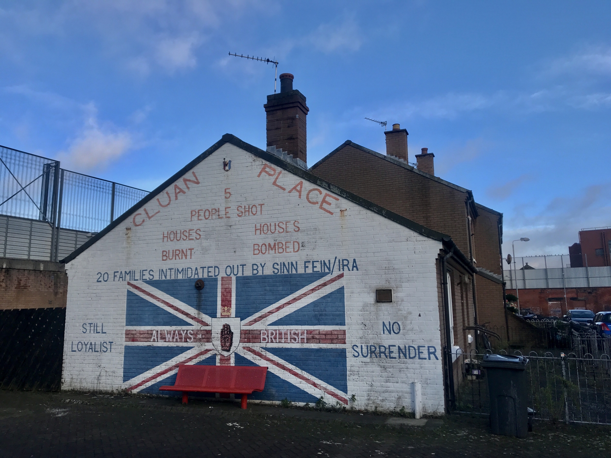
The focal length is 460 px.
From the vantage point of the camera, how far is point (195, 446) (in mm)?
6793

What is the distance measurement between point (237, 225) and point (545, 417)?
693 cm

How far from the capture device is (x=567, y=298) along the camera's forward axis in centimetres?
4584

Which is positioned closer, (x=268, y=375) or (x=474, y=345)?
(x=268, y=375)

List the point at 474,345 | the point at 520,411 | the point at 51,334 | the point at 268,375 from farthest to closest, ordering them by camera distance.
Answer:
the point at 474,345 → the point at 51,334 → the point at 268,375 → the point at 520,411

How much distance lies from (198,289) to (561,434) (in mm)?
7274

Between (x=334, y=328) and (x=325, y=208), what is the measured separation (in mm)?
2403

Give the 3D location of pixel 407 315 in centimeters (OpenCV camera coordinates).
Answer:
(187, 159, 854)

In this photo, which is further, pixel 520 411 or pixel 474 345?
pixel 474 345

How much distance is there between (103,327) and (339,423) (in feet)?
20.1

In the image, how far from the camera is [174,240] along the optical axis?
10758 millimetres

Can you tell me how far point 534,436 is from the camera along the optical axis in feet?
23.5

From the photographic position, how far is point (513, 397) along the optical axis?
7.18 m

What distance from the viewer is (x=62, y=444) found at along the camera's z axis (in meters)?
6.96

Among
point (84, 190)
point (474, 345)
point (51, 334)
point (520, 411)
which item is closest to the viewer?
point (520, 411)

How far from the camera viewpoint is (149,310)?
34.7 ft

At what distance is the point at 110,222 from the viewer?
2056 centimetres

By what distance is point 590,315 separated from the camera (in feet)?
103

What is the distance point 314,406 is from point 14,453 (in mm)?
4865

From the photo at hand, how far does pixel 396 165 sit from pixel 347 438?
41.3ft

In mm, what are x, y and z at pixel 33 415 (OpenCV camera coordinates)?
(-5160, 3533, 8797)

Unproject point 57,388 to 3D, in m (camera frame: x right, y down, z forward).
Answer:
(-5.87, 3.77, 10.98)

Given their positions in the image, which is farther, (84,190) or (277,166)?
(84,190)
